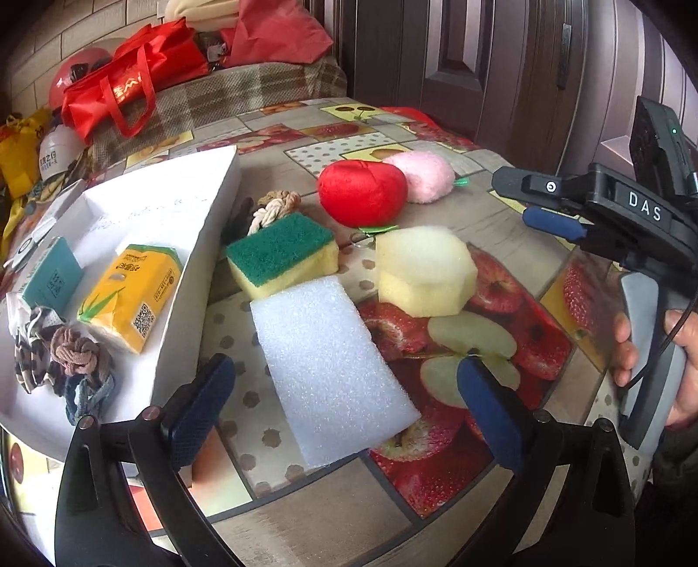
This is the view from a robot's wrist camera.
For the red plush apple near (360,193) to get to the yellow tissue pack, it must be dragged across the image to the left.
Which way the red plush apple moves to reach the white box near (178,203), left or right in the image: left.
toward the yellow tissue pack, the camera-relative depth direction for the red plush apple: closer
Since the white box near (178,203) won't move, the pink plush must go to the left in the image to meet it.
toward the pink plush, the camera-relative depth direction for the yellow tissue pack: farther
